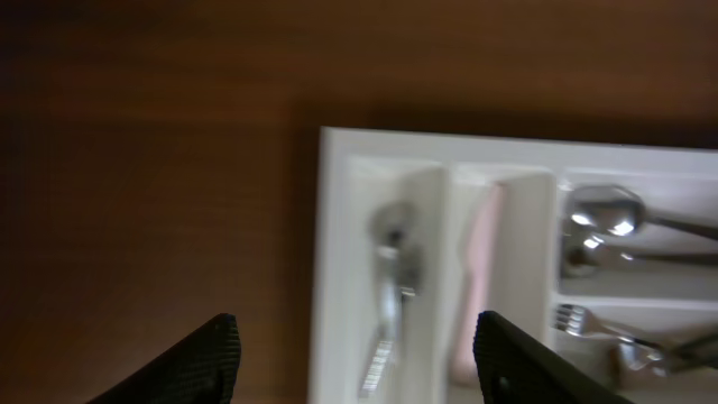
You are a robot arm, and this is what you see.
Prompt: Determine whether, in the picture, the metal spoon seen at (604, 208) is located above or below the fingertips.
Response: Above.

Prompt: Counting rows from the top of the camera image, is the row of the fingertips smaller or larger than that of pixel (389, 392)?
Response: Smaller.

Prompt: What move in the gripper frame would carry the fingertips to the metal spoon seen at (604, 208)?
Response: Right by 0.215 m, down by 0.072 m, forward by 0.214 m.

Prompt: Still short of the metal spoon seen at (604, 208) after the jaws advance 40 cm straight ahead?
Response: Nope.

